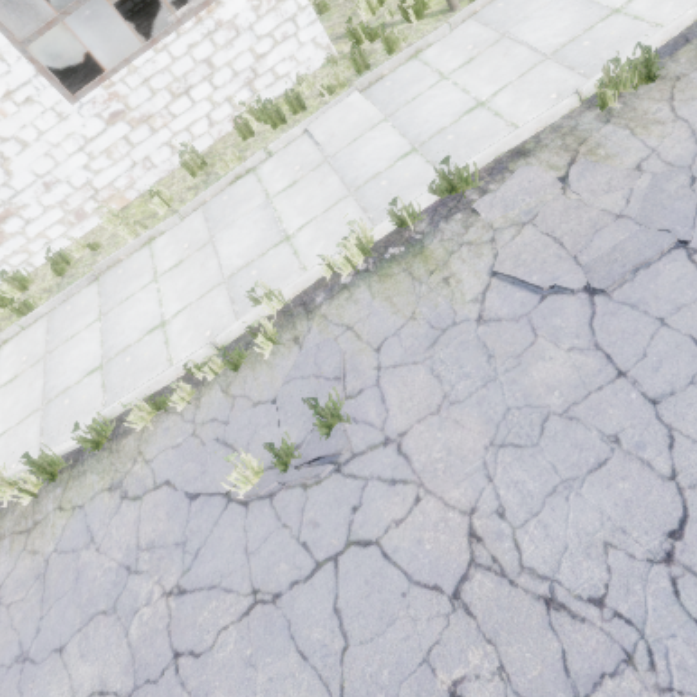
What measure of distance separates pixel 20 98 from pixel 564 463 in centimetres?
896

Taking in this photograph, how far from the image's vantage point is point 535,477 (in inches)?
173

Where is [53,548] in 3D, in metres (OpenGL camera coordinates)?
(-3.11, -2.06, -6.43)

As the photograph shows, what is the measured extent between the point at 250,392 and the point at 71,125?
5.85 meters

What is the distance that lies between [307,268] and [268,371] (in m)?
1.40

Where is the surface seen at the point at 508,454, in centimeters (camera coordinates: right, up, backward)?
(125, -80, -459)

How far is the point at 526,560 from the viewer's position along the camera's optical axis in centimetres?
415

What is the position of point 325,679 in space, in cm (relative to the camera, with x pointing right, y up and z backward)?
(-15, -234, -441)

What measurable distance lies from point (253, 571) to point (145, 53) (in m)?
7.64

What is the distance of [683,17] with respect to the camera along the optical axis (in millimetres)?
5934

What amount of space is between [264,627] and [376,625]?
976 millimetres

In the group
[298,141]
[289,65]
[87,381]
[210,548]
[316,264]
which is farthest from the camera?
[289,65]

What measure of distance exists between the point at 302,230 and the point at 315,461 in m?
3.21

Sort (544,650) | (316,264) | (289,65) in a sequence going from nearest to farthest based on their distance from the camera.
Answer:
1. (544,650)
2. (316,264)
3. (289,65)

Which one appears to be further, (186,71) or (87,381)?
(186,71)

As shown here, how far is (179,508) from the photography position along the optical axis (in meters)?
5.89

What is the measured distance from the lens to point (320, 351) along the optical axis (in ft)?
19.5

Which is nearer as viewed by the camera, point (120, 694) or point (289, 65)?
point (120, 694)

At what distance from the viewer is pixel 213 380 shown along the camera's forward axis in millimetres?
6634

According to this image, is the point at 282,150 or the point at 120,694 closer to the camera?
the point at 120,694

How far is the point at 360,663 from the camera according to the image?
14.3ft

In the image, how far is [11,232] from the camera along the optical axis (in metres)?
9.79

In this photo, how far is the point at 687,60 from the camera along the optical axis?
578cm
